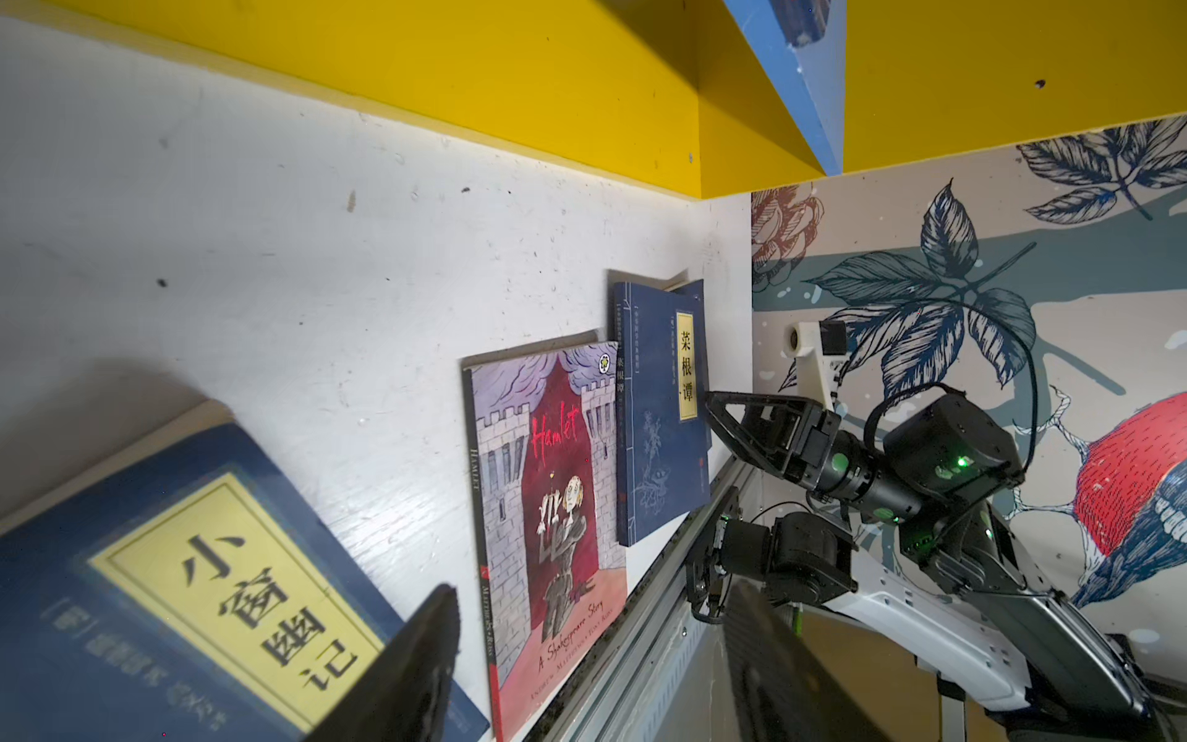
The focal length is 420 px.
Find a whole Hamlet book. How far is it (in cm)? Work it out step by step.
Location: (541, 397)
Opposite edges: (538, 353), (566, 676)
Size in pixels = sqrt((566 - 538)**2 + (676 - 353)**2) = 324 px
Physical size ~ 19.7 cm
Depth = focal length * physical size / size in pixels = 420 * 19.7 / 324 = 25.5 cm
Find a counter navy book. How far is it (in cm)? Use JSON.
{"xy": [195, 616], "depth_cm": 11.4}
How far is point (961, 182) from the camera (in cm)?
59.0
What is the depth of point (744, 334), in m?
0.685
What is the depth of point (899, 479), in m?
0.361
